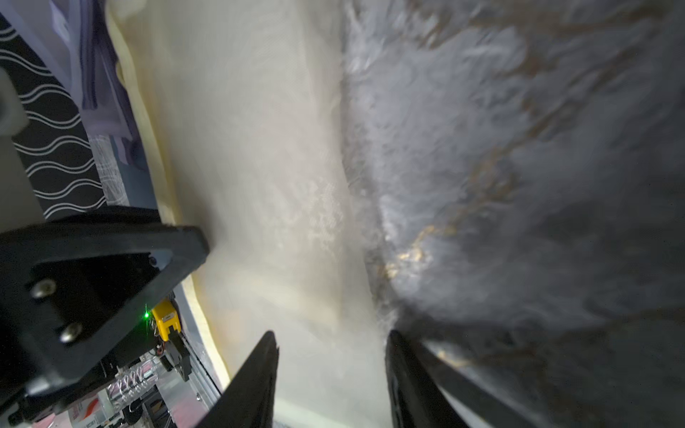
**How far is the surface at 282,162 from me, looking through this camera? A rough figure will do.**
9 cm

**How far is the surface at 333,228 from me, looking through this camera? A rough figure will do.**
10 cm

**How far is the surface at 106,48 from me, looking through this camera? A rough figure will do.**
15 cm

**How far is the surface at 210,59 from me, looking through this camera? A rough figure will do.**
9 cm

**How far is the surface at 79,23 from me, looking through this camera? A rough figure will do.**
13 cm

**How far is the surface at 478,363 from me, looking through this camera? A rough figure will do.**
7 cm

